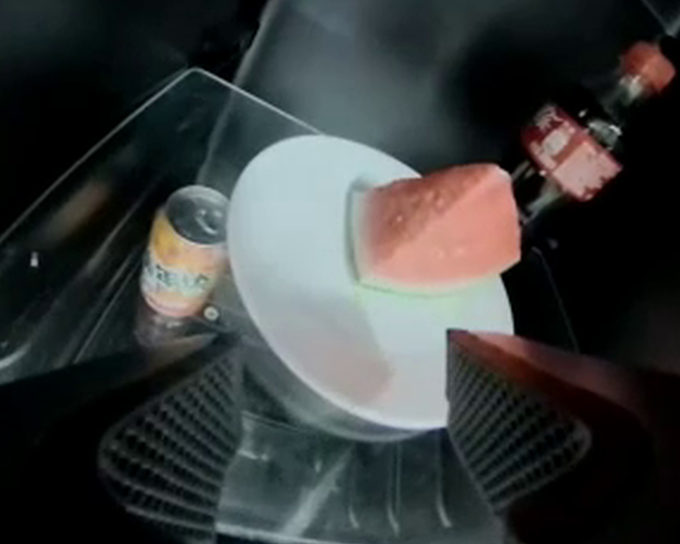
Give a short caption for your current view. Watermelon on a plate with two drinks
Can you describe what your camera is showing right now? A piece of watermelon sits on a white plate between my gripper fingers, with a drink can to the left and a red-capped bottle at the upper right.
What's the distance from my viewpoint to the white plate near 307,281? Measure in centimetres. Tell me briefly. Close to 14.0 centimeters.
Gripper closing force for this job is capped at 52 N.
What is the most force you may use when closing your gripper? I may use at most 52 N.
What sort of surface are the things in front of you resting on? They are on a dark surface with a clear, see-through sheet or tray-like piece on it.
